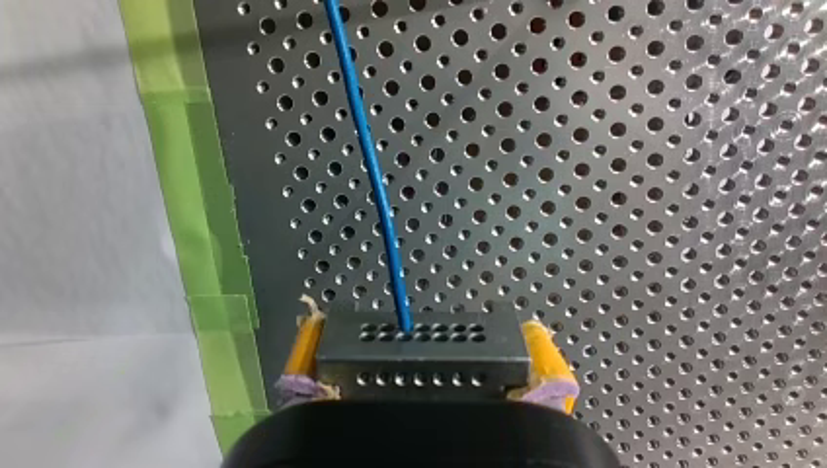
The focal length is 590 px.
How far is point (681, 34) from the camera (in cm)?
29.3
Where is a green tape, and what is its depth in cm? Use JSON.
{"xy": [158, 20], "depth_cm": 30.1}
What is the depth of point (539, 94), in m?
0.307
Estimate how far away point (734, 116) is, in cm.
30.8
